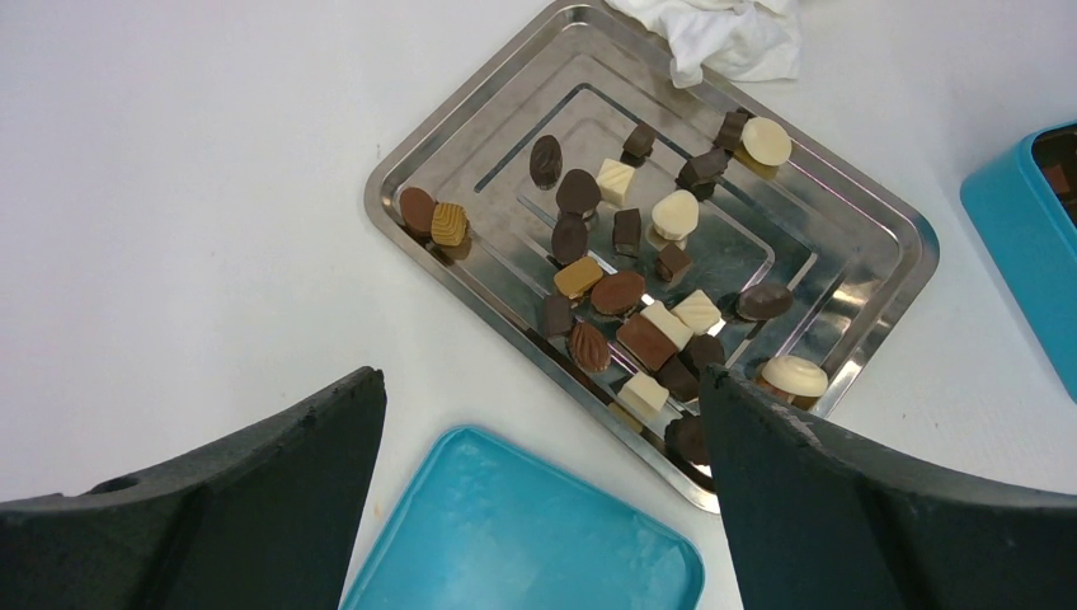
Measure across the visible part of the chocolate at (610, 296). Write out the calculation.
Actual span ≈ 3.8 cm
Opposite edges: (591, 303), (644, 284)
Span in pixels = sqrt((644 - 591)^2 + (303 - 284)^2) = 56 px
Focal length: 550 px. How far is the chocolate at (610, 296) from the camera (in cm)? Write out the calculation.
Distance = focal length * actual span / span in pixels = 550 * 3.8 / 56 = 37.3 cm
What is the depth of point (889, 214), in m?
0.385
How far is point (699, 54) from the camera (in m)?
0.387
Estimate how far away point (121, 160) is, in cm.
43.0
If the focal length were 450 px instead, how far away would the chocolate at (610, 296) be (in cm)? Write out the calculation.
Distance = focal length * actual span / span in pixels = 450 * 3.8 / 56 = 30.5 cm
